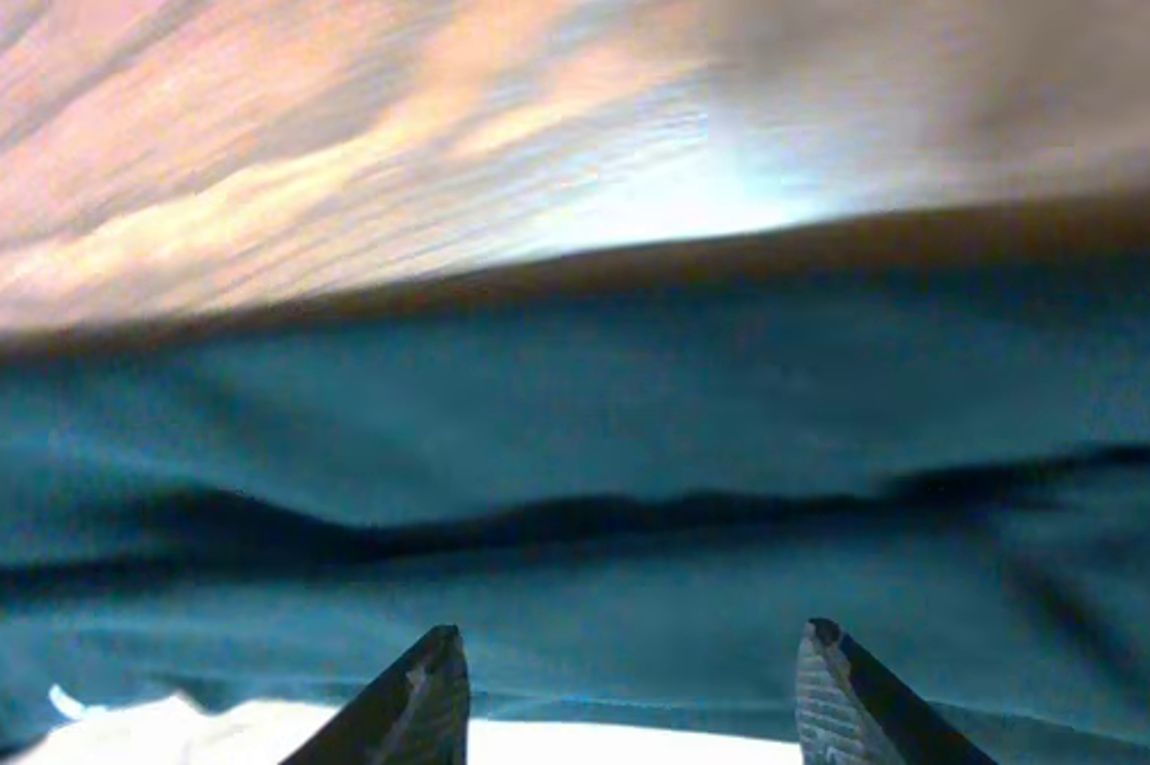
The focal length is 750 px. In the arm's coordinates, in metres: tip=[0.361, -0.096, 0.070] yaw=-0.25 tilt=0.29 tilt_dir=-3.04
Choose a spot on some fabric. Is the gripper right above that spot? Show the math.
Fabric: at (1018, 466)
Going straight down, the gripper lands at: (732, 385)
Error right in the picture: about 0.061 m
Error up in the picture: about -0.009 m
Picture right, in the arm's axes = (cos(yaw), sin(yaw)) = (cos(-0.25), sin(-0.25)) = (0.969, -0.247)
Picture up, in the arm's axes = (-sin(yaw), cos(yaw)) = (0.247, 0.969)
Move = error right * picture right + error up * picture up = 0.061 * (0.969, -0.247) + (-0.009) * (0.247, 0.969) = (0.057, -0.024) m
Goal = tip + move = (0.361, -0.096) + (0.057, -0.024) = (0.418, -0.120) m
Length of the move = sqrt(0.057^2 + (-0.024)^2) = 0.062 m
Lined up (within 0.02 m)? 0.062 >= 0.02, so no
